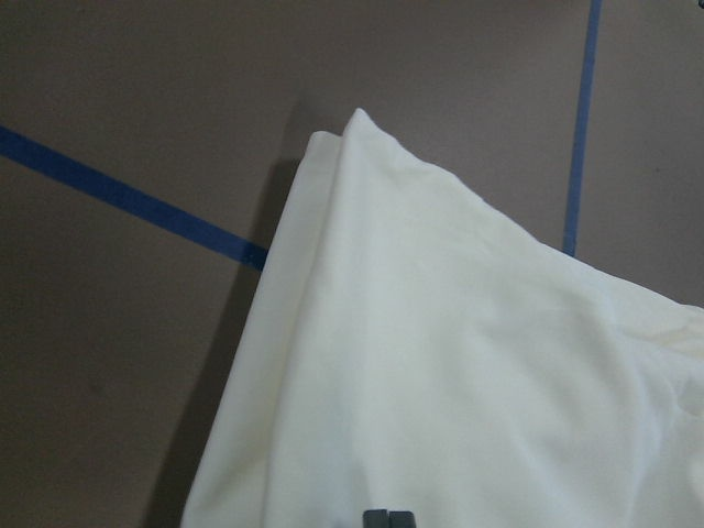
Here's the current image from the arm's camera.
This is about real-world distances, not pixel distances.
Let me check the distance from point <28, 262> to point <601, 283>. 270 mm
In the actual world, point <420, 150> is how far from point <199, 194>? 115 mm
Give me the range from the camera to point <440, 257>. 237 mm
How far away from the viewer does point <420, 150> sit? 261 mm
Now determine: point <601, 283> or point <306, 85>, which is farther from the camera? point <601, 283>
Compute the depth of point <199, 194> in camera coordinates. 205 mm
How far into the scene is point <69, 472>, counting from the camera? 162 mm
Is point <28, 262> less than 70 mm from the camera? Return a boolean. false
